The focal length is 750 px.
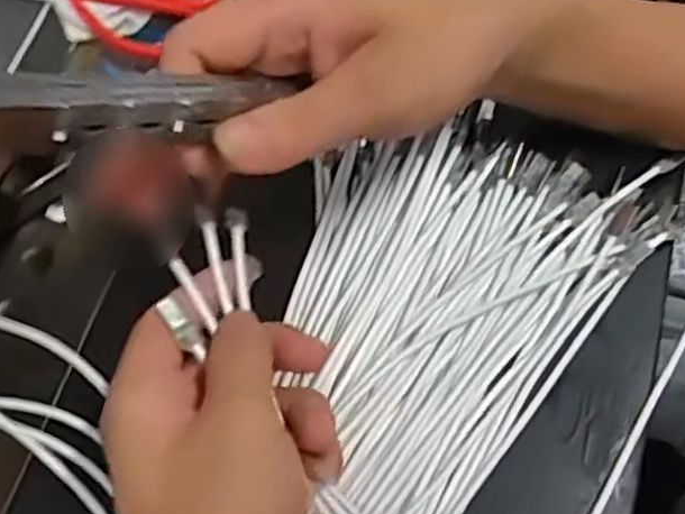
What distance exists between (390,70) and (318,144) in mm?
37

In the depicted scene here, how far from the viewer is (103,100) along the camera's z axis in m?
0.235

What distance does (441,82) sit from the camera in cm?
30.0

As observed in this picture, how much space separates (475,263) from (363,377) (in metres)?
0.079

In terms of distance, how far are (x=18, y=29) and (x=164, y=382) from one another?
152 mm

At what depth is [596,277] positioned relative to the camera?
359 millimetres

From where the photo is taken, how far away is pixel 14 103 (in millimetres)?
213

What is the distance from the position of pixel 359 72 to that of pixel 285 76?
0.105 feet

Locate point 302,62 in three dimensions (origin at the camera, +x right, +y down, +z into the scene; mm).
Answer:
(-15, -72, 303)

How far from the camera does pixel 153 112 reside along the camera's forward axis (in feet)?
0.827

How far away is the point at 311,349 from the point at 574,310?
0.139 metres

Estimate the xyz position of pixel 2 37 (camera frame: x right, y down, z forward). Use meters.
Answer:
(-0.130, -0.082, 0.304)

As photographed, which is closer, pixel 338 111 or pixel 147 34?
pixel 338 111

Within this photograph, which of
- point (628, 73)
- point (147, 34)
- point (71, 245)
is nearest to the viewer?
point (628, 73)

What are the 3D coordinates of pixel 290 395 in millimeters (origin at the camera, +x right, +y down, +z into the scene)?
(-20, 53, 280)

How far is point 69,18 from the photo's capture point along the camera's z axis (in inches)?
17.31

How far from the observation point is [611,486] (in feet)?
1.019

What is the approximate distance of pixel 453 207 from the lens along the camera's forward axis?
36.9 cm

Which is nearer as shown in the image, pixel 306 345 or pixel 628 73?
pixel 306 345

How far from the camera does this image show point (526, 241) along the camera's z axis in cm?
35.7

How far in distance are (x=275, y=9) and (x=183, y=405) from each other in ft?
0.468

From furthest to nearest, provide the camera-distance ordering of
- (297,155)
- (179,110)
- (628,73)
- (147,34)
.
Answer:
(147,34) > (628,73) > (297,155) > (179,110)
